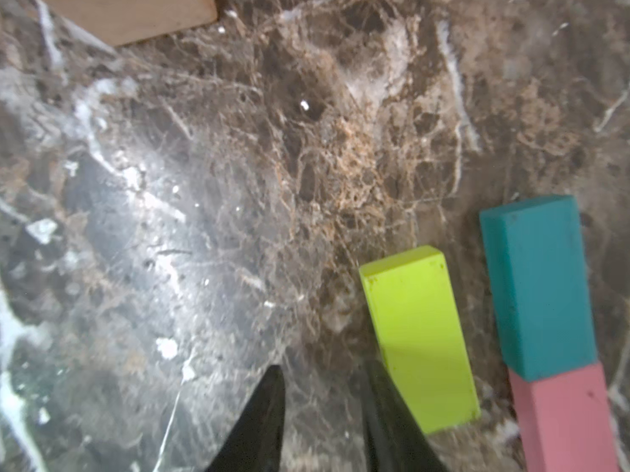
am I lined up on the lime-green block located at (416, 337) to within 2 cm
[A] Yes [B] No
[B] No
